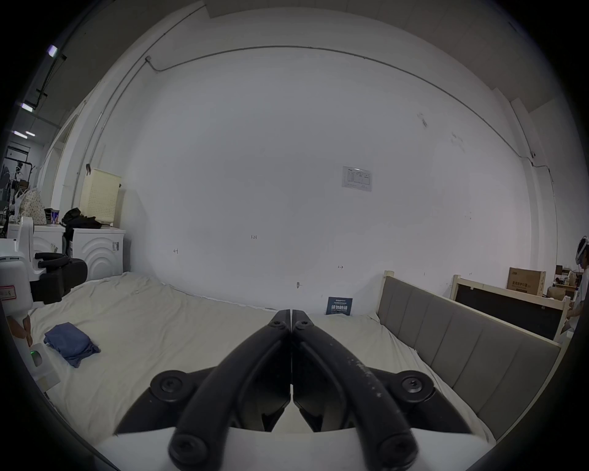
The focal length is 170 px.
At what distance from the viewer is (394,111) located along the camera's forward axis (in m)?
1.16

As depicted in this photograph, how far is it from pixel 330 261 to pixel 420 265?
75.7 cm

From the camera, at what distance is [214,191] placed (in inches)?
45.67

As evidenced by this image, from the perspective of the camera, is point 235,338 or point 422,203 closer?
point 235,338

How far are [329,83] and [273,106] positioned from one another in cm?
59.2

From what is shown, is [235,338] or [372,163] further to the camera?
[372,163]

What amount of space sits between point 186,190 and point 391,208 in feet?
5.14

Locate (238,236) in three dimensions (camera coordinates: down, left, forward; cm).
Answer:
(0.1, 38.5, 115.3)

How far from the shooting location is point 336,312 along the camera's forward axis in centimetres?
113.4

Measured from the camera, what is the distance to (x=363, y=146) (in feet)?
3.81

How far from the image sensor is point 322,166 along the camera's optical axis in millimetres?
1160

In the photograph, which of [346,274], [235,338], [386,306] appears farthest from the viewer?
[346,274]

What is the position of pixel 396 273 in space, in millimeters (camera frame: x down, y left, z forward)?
(275, -757, 1138)

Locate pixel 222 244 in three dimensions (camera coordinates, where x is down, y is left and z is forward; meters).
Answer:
(0.061, 0.503, 1.152)

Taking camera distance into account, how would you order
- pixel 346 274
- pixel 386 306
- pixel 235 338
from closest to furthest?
pixel 235 338 < pixel 386 306 < pixel 346 274

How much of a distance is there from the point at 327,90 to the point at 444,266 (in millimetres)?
1842

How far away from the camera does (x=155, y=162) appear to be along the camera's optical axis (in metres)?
1.18

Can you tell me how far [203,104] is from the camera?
1171mm

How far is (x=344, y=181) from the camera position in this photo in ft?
3.80

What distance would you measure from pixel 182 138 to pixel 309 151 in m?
1.12

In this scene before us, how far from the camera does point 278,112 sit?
3.823 ft

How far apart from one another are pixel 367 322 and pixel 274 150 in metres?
1.33

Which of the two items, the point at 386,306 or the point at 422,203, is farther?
the point at 422,203
